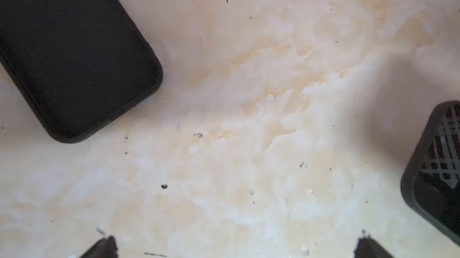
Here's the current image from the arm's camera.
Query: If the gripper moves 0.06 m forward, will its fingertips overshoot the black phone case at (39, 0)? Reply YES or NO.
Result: NO
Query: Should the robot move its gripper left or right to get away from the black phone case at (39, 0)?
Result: right
